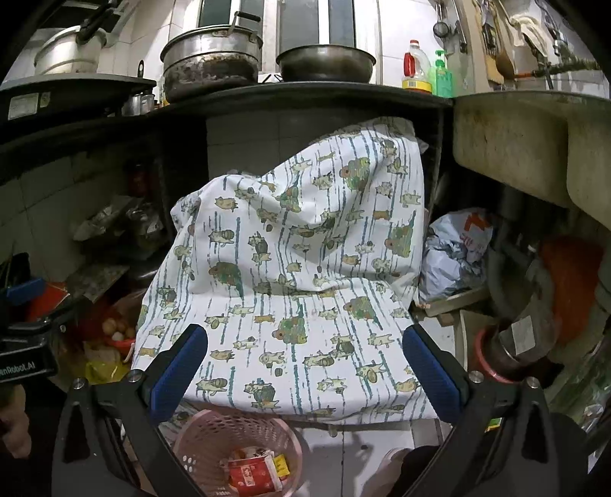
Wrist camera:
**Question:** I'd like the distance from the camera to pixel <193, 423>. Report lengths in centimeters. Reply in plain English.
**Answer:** Close to 34.1 cm.

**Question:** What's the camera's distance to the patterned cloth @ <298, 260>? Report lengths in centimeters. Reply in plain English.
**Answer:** Maybe 54.0 cm.

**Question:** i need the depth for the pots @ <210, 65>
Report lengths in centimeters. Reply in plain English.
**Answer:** Maybe 35.2 cm.

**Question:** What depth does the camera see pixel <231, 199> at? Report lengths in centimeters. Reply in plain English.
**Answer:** Roughly 42.4 cm.

